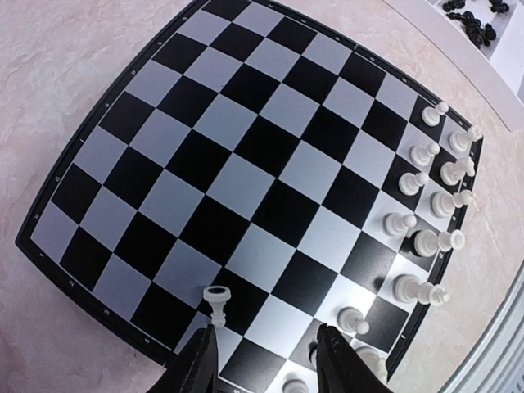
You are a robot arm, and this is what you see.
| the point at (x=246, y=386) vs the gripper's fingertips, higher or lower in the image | lower |
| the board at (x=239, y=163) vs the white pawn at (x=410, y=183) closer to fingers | the board |
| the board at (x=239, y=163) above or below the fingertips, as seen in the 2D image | above |
